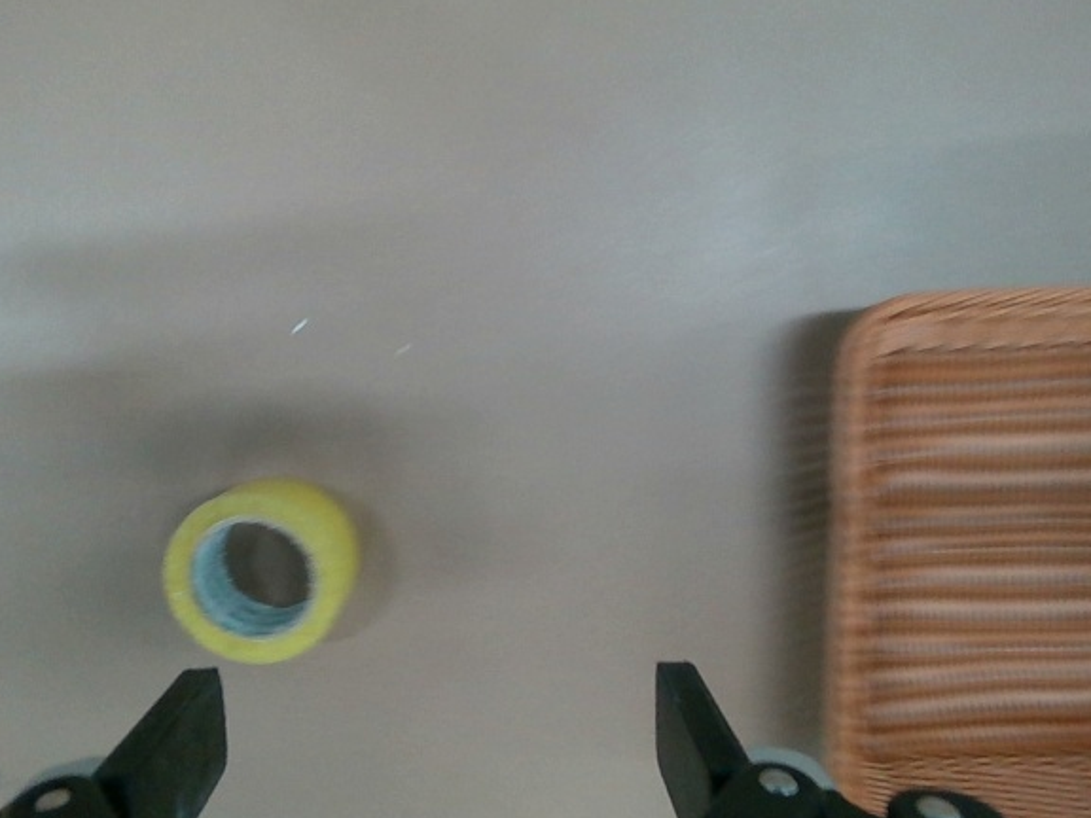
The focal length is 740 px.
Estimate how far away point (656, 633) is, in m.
0.472
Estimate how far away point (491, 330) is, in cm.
45.6
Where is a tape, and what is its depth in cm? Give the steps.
Position in the image: (250, 631)
Edge pixels: (174, 617), (352, 528)
Span in the image = sqrt((352 - 174)**2 + (617 - 528)**2) = 199 px
Physical span ~ 11.3 cm
Distance from the camera = focal length * physical span / span in the image = 740 * 11.3 / 199 = 42.0 cm
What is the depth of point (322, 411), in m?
0.462
